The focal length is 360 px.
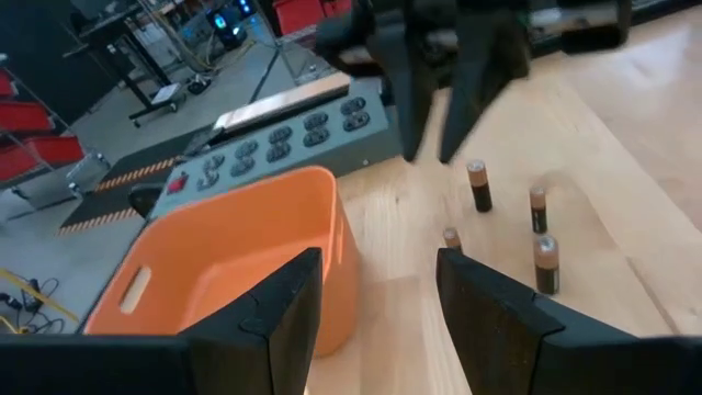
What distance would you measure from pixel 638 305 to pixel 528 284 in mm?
61

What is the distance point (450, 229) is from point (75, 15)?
476.3cm

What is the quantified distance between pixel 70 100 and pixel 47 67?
34.5cm

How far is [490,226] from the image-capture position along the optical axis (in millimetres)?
291

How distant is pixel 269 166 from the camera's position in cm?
42.1

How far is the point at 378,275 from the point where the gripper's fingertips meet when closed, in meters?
0.194

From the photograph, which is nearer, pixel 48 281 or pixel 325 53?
pixel 325 53

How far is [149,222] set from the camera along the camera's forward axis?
0.452 metres

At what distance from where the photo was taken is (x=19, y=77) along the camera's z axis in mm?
3232

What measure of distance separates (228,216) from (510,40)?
10.83 inches

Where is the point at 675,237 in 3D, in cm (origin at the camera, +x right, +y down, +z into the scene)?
(21.0, 2.4, 23.0)

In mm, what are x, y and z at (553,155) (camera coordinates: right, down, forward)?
(180, -41, 318)

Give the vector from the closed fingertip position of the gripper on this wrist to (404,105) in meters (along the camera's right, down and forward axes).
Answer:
(0.020, -0.076, 0.103)

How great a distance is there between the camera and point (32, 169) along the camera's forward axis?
3017mm

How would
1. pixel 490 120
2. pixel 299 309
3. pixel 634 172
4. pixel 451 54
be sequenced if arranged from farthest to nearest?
pixel 490 120 → pixel 634 172 → pixel 451 54 → pixel 299 309

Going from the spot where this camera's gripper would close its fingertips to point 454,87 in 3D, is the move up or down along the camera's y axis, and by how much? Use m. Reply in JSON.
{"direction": "up", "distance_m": 0.081}

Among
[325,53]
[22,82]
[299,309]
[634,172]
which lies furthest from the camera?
[22,82]

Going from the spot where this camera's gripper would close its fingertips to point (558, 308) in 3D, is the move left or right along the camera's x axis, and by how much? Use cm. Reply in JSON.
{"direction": "right", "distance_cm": 2.9}

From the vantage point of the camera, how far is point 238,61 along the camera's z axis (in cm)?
441.4

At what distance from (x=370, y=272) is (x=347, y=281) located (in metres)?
0.054

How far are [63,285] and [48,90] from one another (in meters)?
2.399

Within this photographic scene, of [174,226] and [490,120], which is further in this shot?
[490,120]

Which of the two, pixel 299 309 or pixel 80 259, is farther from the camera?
pixel 80 259

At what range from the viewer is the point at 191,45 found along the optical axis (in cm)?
474.6

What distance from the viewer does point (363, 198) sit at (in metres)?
0.376

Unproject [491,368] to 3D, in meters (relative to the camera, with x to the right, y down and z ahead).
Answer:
(0.029, 0.035, 0.075)

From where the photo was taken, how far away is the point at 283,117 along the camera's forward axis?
0.570m
